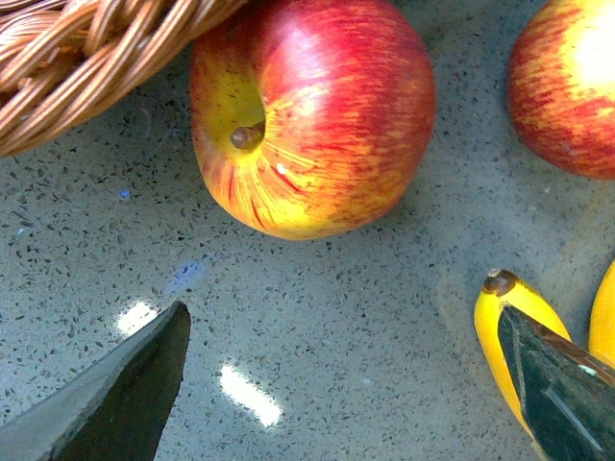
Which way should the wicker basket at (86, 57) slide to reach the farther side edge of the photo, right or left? right
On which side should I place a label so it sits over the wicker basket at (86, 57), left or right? left
